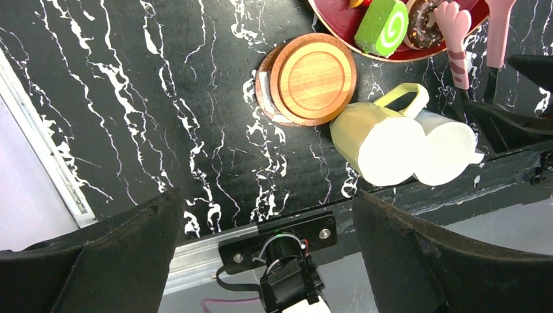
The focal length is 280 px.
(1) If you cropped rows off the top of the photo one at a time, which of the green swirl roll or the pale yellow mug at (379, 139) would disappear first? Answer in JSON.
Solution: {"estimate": "the green swirl roll"}
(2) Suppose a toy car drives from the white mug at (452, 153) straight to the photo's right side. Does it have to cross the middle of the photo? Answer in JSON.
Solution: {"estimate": "no"}
